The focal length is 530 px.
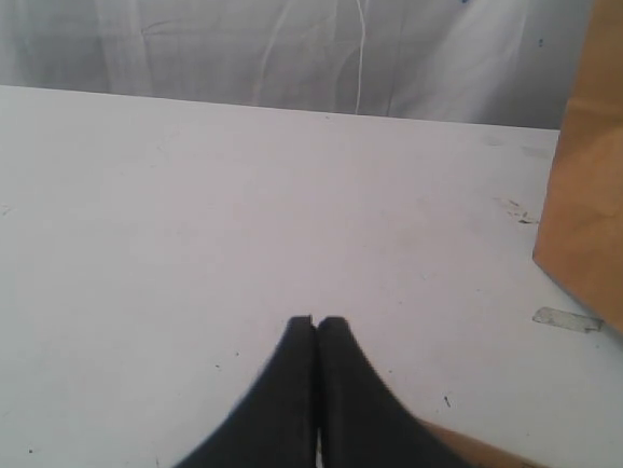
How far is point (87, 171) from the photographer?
1.724 ft

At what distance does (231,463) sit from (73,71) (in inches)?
33.02

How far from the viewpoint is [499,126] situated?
0.742 meters

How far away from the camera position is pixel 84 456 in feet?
0.915

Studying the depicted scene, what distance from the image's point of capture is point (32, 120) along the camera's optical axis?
24.28 inches

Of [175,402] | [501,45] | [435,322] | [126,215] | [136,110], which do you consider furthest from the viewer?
[501,45]

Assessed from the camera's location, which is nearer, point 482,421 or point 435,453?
point 435,453

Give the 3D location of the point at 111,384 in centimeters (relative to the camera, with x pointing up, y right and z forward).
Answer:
(-8.8, -11.7, 31.7)

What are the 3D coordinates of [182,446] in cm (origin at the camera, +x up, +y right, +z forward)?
(-11.3, -6.8, 28.8)

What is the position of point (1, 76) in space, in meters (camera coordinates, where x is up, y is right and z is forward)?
(0.236, -0.463, 0.791)

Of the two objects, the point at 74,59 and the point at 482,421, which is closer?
the point at 482,421

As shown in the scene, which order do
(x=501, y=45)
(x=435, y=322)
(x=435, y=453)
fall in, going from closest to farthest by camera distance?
(x=435, y=453)
(x=435, y=322)
(x=501, y=45)

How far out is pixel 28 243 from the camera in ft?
1.380

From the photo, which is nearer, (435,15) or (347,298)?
(347,298)

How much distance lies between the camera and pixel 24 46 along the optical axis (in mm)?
765

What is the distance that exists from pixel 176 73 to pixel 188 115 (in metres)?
0.149

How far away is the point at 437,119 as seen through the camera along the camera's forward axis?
0.821 meters

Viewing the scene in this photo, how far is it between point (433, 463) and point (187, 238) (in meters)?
0.399

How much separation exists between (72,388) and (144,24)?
586 mm

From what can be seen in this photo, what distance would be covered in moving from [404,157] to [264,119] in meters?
0.190

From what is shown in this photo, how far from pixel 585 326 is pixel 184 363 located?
0.290 meters

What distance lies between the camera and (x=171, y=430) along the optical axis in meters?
0.296

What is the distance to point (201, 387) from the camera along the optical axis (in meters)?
0.321
